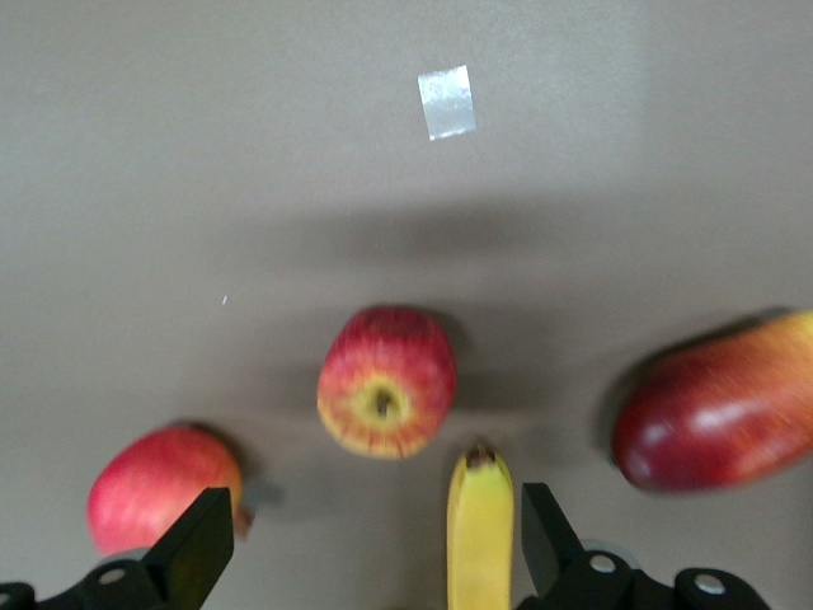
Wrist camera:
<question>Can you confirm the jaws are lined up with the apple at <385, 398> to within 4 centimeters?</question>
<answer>yes</answer>
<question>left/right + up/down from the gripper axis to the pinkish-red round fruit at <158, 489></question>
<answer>The in-plane displacement from the gripper axis to the pinkish-red round fruit at <158, 489> amounts to 12 centimeters left and 4 centimeters down.</answer>
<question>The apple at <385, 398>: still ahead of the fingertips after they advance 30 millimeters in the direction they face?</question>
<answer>yes</answer>
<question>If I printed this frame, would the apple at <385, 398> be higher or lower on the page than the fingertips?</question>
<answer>The apple at <385, 398> is higher in the frame.</answer>
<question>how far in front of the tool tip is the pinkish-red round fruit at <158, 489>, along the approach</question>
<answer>9 centimeters from the fingertips.</answer>
